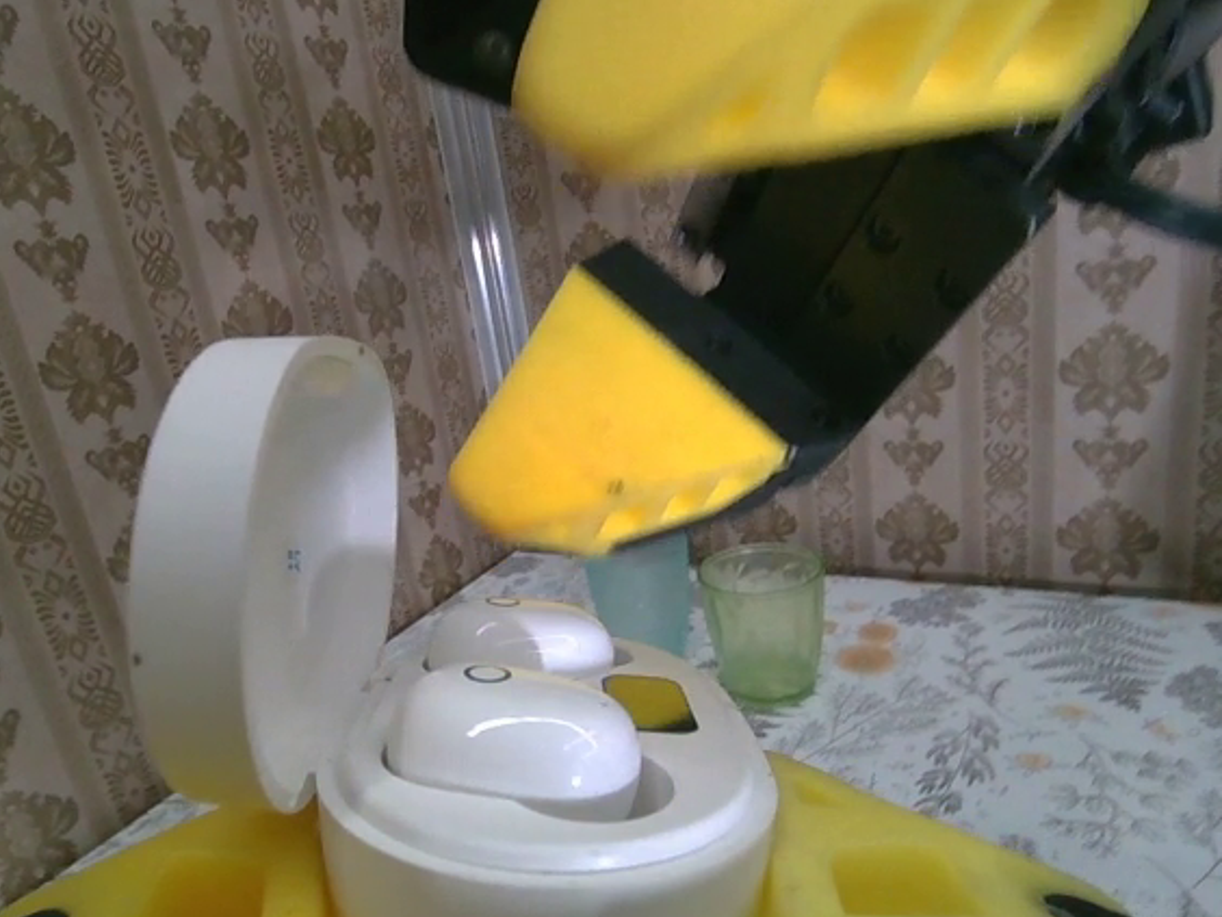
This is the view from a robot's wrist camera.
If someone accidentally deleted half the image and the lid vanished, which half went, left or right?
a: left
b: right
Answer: a
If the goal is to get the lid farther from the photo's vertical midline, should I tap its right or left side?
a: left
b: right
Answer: b
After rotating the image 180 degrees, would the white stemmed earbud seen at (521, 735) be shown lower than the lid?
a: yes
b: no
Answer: b
